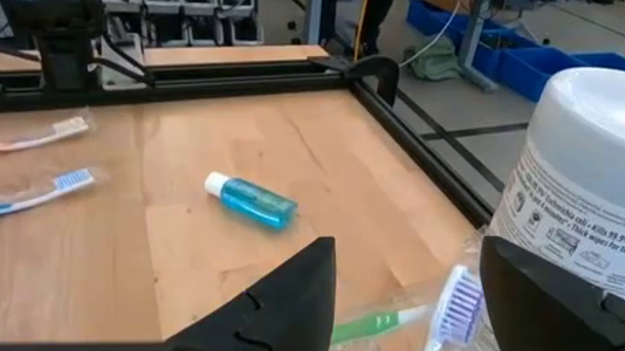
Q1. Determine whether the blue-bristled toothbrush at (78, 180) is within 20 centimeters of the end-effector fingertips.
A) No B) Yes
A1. A

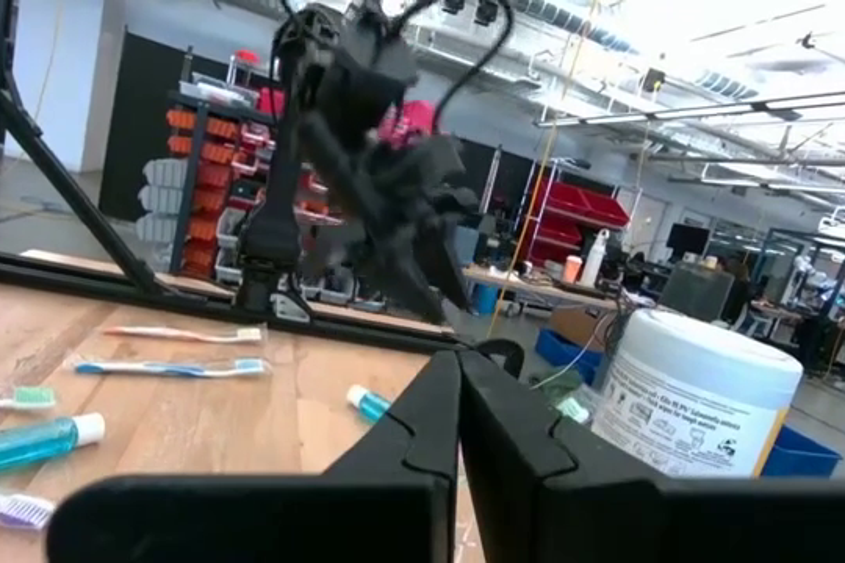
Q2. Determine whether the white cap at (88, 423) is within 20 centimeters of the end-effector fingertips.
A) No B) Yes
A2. A

